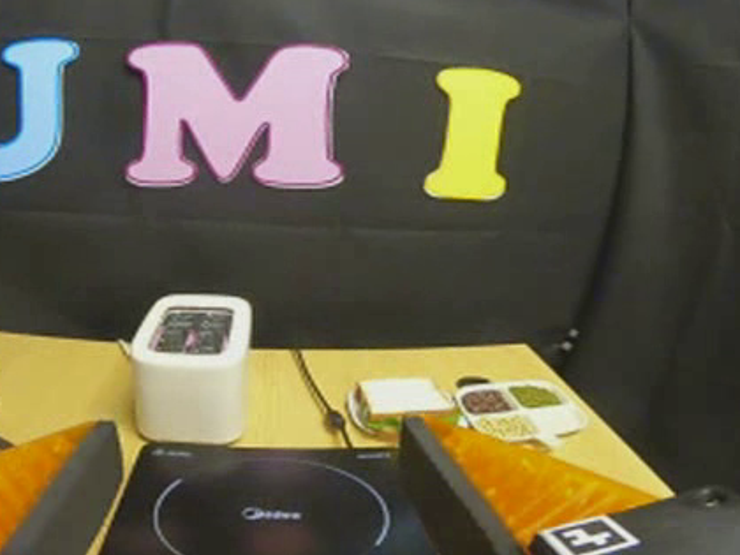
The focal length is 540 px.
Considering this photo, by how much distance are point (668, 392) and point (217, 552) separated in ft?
2.979

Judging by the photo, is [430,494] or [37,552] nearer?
[37,552]

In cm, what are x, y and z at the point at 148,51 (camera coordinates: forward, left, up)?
(70.5, 32.8, 39.8)

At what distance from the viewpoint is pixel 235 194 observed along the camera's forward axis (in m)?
0.829

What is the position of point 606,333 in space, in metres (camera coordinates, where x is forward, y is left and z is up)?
(1.050, -0.519, -0.141)

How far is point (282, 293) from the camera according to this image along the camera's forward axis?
912mm

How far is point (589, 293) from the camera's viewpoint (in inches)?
42.88

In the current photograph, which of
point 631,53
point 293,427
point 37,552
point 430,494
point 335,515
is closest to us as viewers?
point 37,552

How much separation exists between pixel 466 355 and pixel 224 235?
1.613ft

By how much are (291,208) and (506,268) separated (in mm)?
437

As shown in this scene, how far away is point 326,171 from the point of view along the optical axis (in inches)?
33.60

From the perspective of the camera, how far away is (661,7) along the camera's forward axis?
0.790m

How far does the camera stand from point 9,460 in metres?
0.101

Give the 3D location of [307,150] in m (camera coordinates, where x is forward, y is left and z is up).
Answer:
(0.833, 0.096, 0.230)

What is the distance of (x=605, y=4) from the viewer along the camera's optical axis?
34.01 inches

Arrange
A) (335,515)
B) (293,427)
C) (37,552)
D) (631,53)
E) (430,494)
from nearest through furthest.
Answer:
1. (37,552)
2. (430,494)
3. (335,515)
4. (293,427)
5. (631,53)

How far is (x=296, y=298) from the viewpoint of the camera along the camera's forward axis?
0.923 metres

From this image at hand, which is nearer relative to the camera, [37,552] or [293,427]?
[37,552]

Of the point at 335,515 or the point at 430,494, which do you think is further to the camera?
the point at 335,515

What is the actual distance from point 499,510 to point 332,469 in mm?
468

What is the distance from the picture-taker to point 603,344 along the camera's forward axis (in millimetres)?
1059

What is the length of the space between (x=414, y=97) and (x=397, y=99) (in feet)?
0.105

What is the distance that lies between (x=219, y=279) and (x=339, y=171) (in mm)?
285
